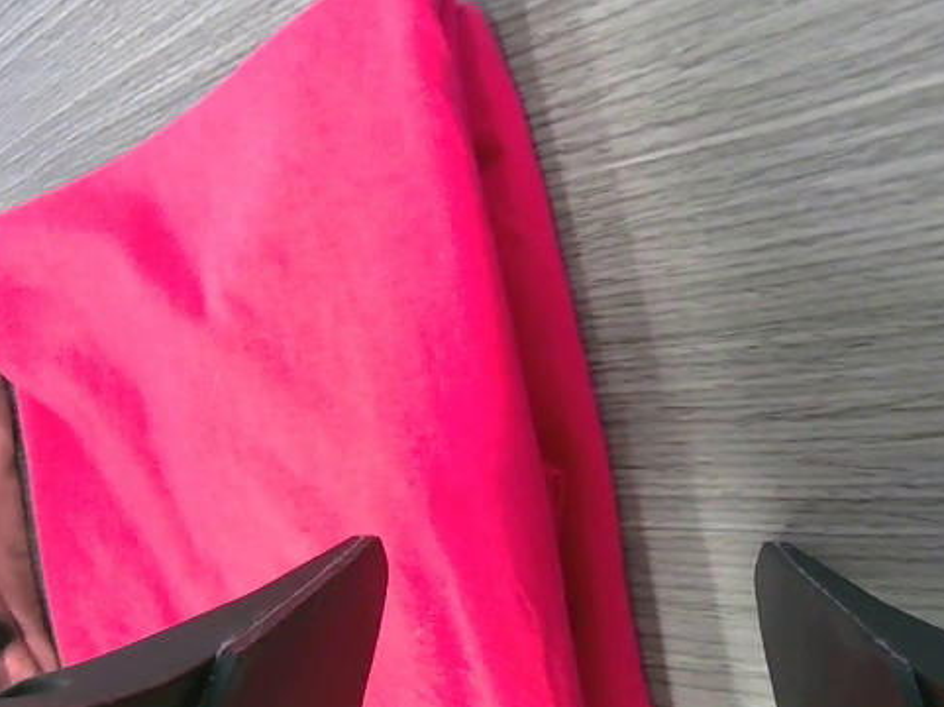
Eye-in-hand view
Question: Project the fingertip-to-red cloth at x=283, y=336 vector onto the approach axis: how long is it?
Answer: 5.4 centimeters

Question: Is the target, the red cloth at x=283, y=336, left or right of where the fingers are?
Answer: Left

